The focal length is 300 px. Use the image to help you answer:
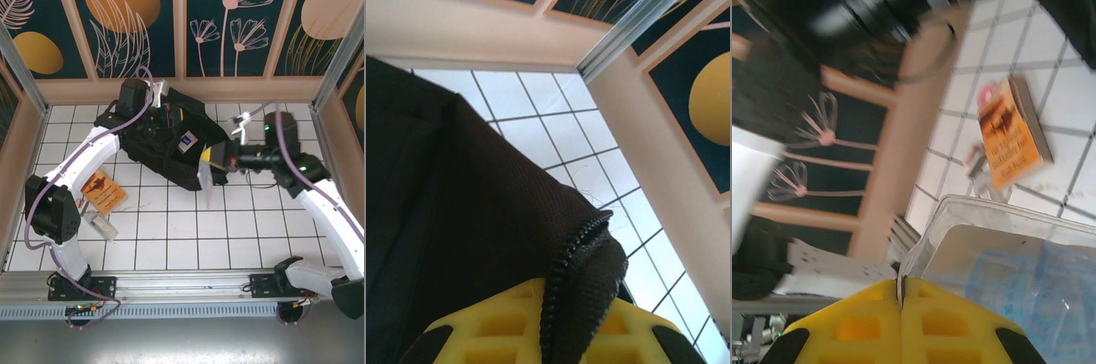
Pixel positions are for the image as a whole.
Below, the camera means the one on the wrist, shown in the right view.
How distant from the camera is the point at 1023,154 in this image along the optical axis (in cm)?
47.2

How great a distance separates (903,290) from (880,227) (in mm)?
786

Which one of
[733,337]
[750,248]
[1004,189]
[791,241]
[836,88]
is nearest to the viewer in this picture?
[750,248]

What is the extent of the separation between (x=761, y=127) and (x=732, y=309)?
2.049 feet

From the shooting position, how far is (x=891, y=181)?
2.708ft

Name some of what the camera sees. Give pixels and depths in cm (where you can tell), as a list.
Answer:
- clear plastic case [1016,265]
- book [1014,132]: 49.5 cm

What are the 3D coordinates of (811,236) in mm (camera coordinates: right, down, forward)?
(-272, 144, 775)

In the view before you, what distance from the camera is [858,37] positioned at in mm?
205

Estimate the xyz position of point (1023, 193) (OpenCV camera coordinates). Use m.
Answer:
(0.175, 0.018, 0.493)

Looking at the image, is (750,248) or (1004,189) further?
(1004,189)

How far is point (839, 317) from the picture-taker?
0.223ft

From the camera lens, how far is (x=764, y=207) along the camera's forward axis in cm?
70.6

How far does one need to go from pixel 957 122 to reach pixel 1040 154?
27.4 centimetres

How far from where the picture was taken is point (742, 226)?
302 mm

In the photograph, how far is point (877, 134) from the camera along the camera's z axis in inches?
30.47

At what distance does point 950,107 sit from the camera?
72.5cm

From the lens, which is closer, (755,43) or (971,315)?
(971,315)

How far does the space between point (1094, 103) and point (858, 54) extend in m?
0.346
